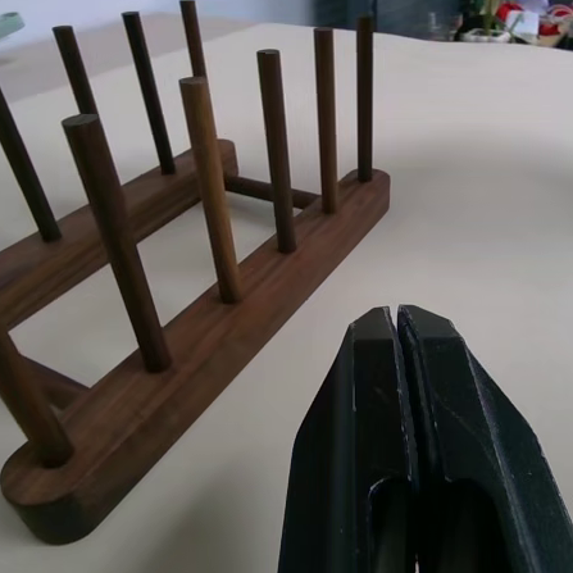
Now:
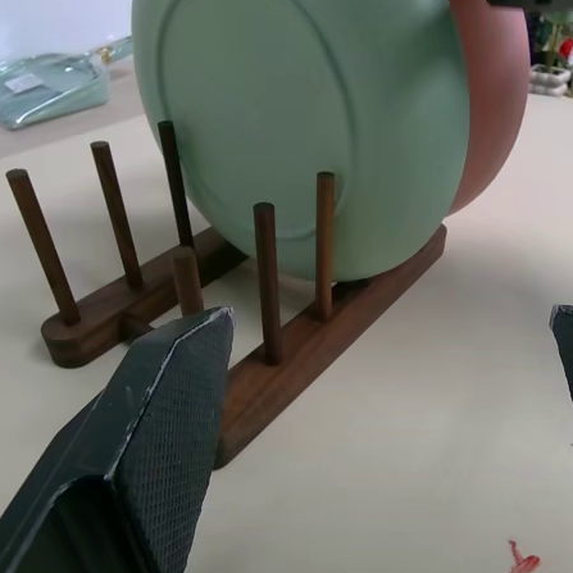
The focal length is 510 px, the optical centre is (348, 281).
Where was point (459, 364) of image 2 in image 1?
hidden
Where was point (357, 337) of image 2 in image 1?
[286, 320]
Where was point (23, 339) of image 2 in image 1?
out of view
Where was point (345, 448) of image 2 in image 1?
[272, 479]
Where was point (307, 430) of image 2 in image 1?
[216, 459]
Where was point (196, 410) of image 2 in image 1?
on the gripper
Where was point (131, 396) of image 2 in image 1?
on the gripper
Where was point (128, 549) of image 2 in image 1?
on the gripper
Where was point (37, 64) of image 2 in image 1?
out of view
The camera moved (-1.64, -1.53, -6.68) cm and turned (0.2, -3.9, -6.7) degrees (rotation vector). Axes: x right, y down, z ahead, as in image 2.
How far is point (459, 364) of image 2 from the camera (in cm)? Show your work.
In image 1: hidden, so can't triangulate
Depth ≈ 25.1 cm
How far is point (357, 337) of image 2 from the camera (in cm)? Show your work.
In image 1: (286, 320)
Lens distortion: small
Corrected for the turn = (286, 320) rotated by (-0.2, 3.9, 6.7) degrees = (317, 316)
Disparity in x = 317 − 357 = -40 px
Pixels from centre = 317 − 348 = -31 px
Depth = (focal length × move right − pixels from centre × move ahead) / disparity = (510 × (-1.64) − (-31) × (-6.68)) / (-40) = (-836.4 − 207.08) / (-40) = -1043.48 / (-40) = 26.1 cm
